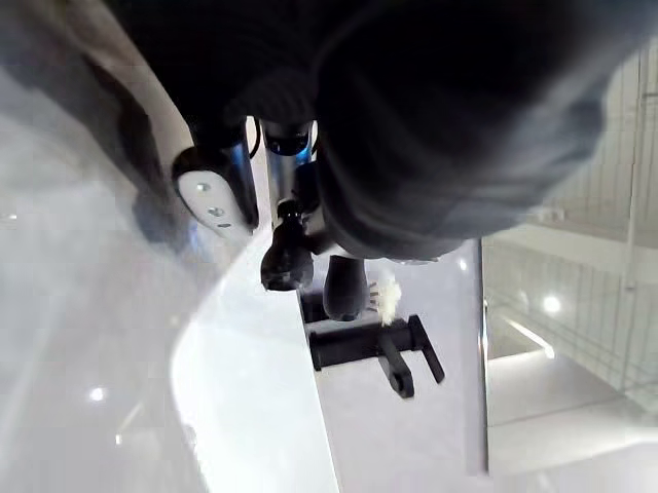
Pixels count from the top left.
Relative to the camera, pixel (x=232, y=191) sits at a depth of 9.4 cm.
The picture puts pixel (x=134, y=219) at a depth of 15.4 cm.
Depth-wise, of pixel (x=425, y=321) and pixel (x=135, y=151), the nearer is pixel (x=135, y=151).
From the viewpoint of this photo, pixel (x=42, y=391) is 9.5 cm away.
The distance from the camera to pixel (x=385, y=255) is 7.7 cm.
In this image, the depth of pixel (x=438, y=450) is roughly 56.6 cm.
